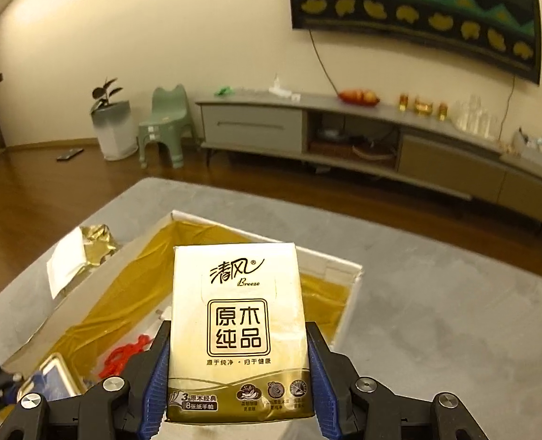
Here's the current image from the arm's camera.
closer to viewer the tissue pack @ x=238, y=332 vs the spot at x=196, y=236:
the tissue pack @ x=238, y=332
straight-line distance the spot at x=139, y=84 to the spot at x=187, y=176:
98cm
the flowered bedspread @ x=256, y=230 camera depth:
flowered bedspread not found
